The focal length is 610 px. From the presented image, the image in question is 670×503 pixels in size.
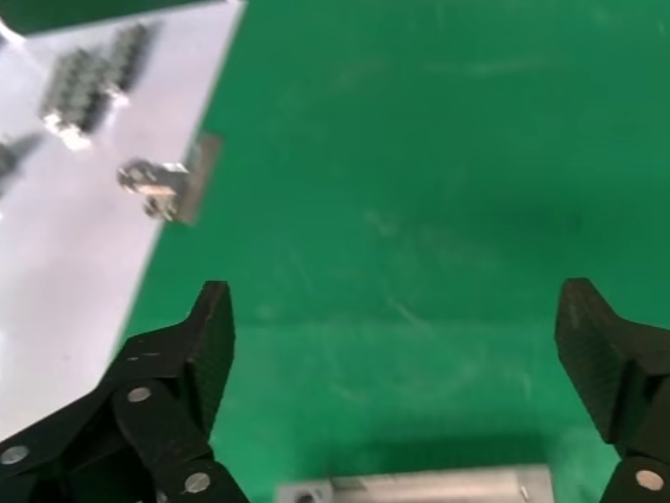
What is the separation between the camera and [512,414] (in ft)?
0.877

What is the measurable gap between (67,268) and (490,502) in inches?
18.39

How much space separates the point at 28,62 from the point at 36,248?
1.160 ft

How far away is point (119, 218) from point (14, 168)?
18.7cm

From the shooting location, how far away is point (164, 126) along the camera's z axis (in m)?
0.657

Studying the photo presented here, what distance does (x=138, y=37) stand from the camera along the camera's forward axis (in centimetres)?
76.3

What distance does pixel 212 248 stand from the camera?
380mm

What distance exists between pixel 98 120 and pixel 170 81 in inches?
3.65

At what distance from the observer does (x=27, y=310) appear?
0.561 metres

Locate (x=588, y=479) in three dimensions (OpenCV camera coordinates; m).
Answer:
(0.104, 0.094, 0.242)

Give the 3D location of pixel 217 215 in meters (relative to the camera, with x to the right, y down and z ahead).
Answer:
(-0.076, -0.023, 0.396)

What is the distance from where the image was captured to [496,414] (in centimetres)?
26.9

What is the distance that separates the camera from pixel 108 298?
1.772 ft

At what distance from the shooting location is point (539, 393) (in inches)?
10.59

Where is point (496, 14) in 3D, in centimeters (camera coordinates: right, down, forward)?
(11.6, -16.9, 43.5)

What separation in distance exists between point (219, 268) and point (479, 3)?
0.271 meters

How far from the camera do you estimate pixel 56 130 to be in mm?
715
